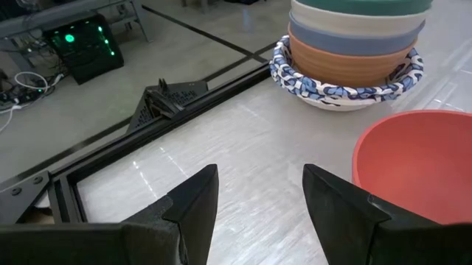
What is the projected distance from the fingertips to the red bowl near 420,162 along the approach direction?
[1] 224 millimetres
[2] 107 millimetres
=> 2
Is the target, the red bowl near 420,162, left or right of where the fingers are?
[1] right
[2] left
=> 1
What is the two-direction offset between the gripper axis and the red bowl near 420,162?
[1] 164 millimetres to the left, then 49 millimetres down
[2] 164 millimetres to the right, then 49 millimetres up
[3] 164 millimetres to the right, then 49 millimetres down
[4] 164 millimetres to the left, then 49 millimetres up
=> 3
